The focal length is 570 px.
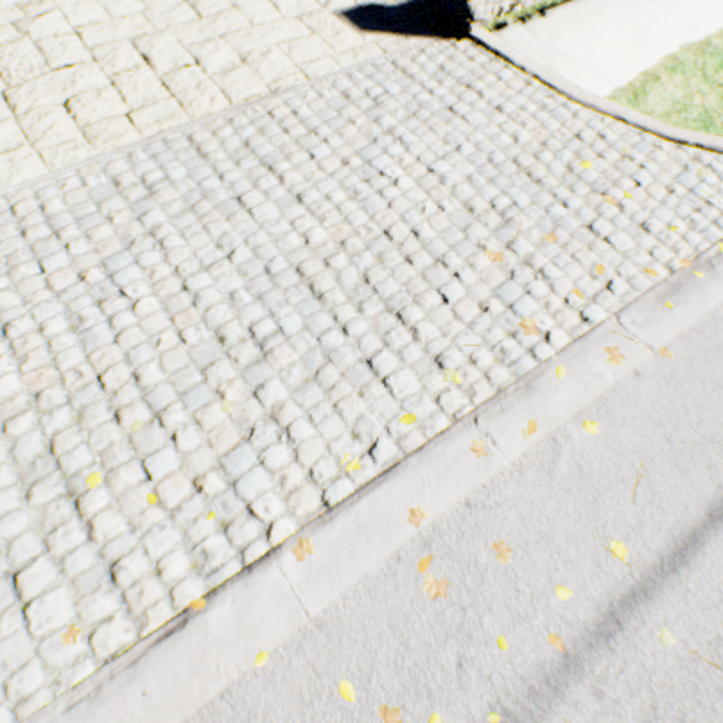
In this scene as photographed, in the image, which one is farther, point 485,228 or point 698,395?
point 485,228

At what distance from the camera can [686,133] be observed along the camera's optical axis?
4866mm

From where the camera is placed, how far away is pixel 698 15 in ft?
19.3

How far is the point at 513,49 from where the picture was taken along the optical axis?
5341mm

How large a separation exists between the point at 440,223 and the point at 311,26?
9.44 feet

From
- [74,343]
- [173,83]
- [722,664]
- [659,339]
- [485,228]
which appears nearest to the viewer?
[722,664]

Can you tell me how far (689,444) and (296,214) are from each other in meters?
3.01

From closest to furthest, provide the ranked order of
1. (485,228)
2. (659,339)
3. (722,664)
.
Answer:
(722,664) < (659,339) < (485,228)

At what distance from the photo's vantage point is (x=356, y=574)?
122 inches

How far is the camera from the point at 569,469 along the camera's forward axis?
3425 millimetres

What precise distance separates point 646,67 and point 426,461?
4688 mm

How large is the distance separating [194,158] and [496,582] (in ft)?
12.0

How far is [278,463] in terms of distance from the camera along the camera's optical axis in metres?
3.31

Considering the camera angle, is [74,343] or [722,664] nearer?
[722,664]

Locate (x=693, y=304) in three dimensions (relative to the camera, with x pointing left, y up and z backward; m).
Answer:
(-2.38, 0.43, -4.05)

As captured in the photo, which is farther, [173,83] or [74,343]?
[173,83]

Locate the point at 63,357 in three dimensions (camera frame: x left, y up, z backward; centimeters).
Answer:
(178, 4, -350)

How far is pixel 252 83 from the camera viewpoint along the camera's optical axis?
4.95m

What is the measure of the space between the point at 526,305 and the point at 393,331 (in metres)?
0.97

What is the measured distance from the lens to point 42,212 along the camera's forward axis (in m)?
4.08

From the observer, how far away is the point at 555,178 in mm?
4548

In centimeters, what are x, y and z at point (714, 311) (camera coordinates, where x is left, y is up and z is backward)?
(-253, 38, -403)

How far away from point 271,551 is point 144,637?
2.21ft
